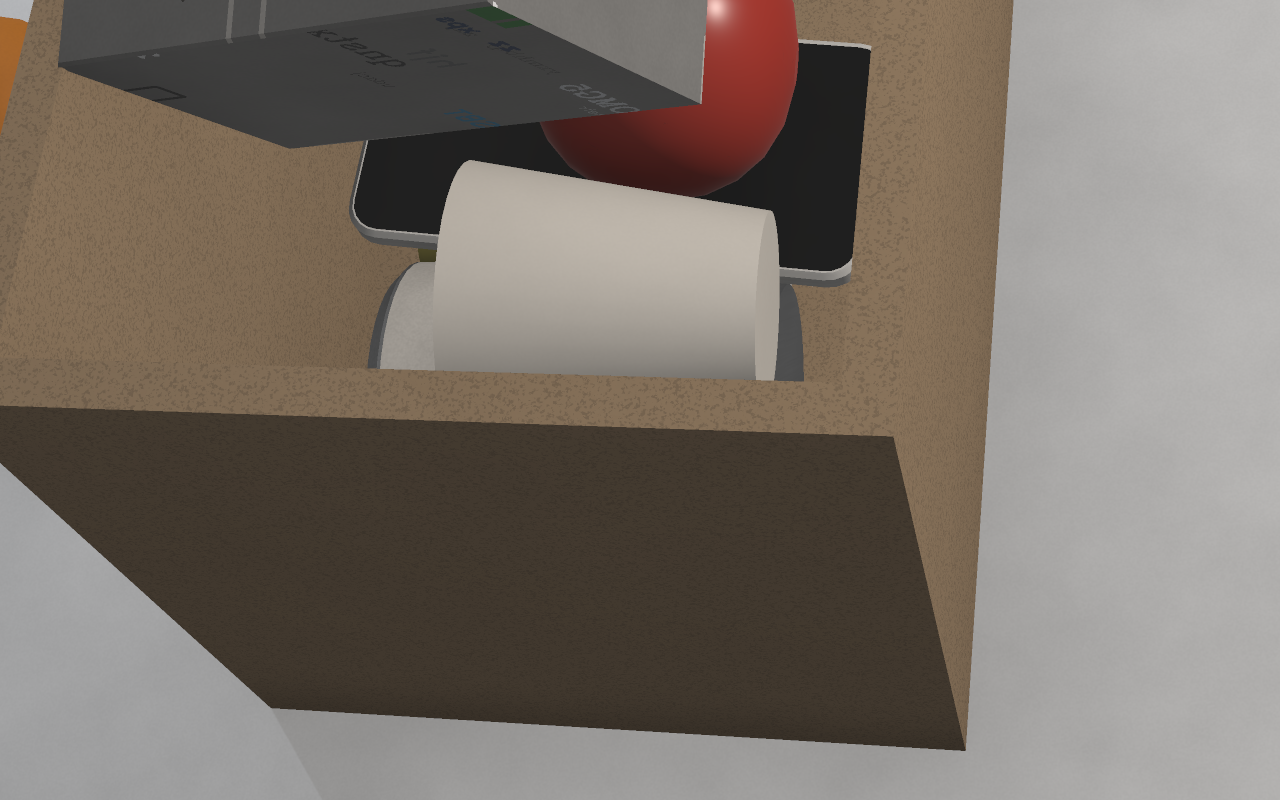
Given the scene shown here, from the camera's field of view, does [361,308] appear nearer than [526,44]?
No

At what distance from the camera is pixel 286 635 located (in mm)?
635

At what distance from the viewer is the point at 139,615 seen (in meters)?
0.724

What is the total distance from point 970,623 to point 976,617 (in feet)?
0.042

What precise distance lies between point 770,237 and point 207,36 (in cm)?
15.8

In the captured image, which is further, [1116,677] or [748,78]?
[1116,677]

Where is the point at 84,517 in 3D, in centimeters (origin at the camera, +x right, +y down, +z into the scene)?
(-12.9, 2.7, 56.5)

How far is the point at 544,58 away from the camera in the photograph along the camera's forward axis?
1.659ft

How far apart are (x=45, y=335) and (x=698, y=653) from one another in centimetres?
18.0

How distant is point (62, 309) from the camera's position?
0.540m

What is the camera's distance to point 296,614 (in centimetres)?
61.6

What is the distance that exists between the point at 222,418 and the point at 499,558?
0.087m

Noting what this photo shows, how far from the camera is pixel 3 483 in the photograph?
75.1cm

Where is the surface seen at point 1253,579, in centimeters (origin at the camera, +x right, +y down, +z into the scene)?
(16.8, 4.9, 66.7)

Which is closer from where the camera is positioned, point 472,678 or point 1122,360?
point 472,678

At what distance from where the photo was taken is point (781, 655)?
601mm

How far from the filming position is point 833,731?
659 millimetres
